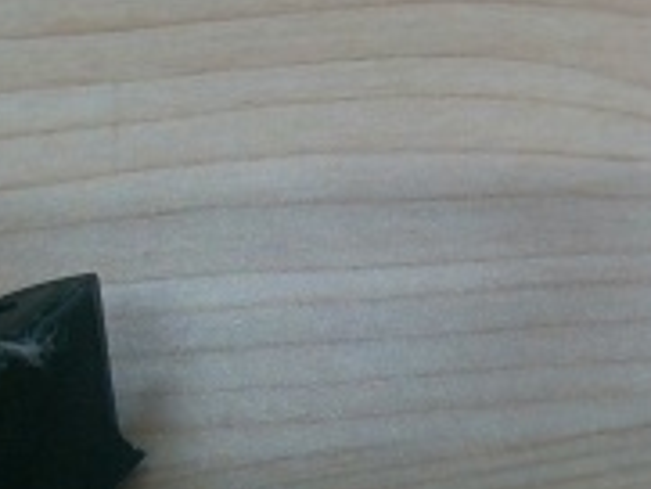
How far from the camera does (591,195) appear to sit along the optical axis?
0.11 meters

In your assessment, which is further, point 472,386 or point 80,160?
point 80,160

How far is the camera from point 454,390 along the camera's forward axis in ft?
0.32

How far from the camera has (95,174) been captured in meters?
0.12

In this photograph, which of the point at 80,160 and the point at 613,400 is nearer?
the point at 613,400

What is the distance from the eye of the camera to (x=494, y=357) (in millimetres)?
99

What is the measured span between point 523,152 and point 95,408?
0.07 metres

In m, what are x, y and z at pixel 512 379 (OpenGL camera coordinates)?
(0.024, -0.017, -0.098)

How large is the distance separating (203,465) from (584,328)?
0.169 feet

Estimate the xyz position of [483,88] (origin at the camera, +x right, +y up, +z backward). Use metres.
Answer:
(0.025, 0.024, -0.119)

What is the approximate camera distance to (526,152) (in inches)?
4.46

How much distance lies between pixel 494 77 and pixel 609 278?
37mm

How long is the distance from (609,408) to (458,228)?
0.03 m

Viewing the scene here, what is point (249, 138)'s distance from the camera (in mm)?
119

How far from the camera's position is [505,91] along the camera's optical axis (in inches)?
4.67

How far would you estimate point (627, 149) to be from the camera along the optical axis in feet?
0.37

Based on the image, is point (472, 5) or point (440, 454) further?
point (472, 5)

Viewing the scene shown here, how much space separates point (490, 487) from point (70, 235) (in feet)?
0.22

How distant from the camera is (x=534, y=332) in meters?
0.10

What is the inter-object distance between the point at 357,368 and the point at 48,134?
0.196 feet

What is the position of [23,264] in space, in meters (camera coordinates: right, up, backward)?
(-0.041, -0.003, -0.113)
